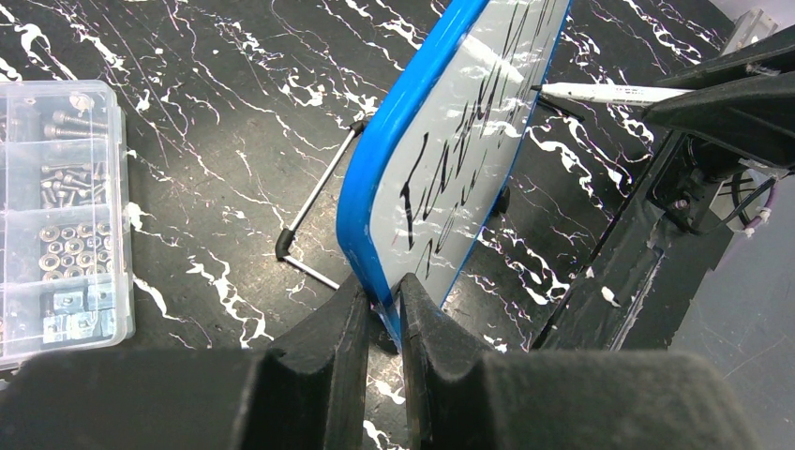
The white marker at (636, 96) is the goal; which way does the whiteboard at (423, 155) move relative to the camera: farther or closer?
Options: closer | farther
farther
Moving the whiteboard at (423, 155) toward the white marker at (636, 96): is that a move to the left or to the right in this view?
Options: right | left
right
